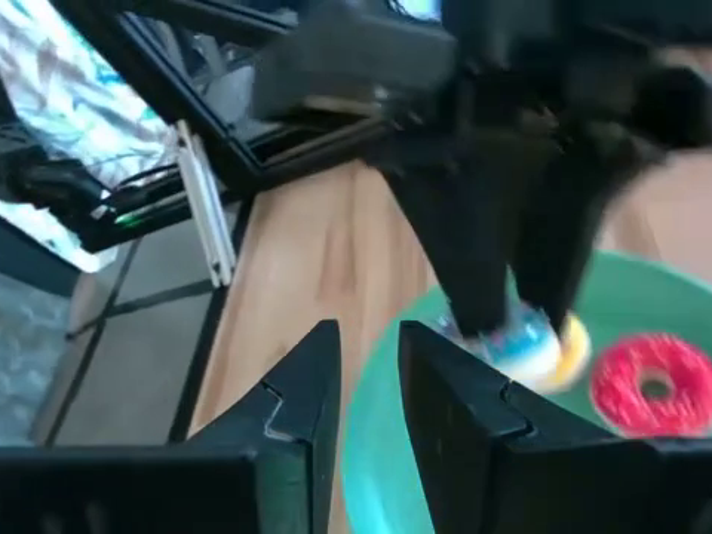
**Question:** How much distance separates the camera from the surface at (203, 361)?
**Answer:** 38.8 centimetres.

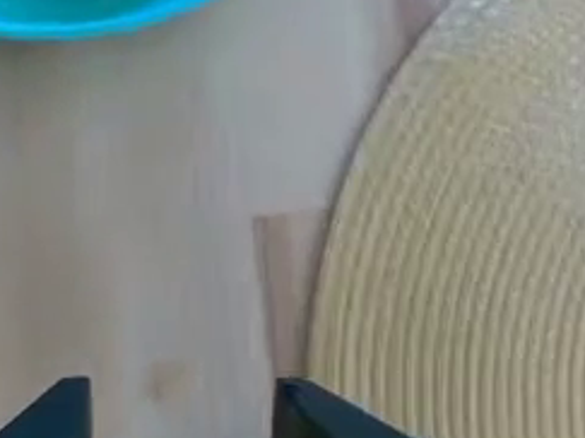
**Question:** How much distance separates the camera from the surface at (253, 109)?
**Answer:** 24.2 centimetres.

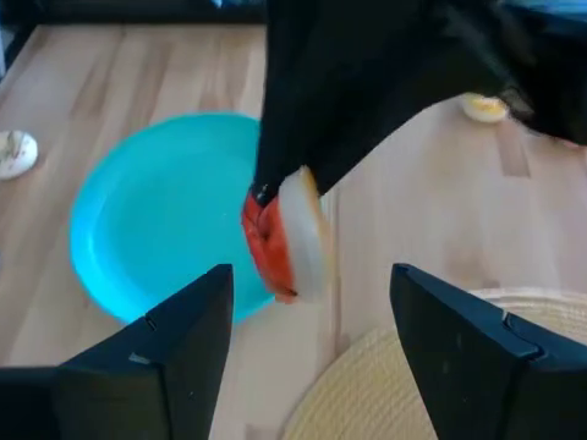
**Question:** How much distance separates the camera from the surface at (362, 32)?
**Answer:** 11.3 centimetres.

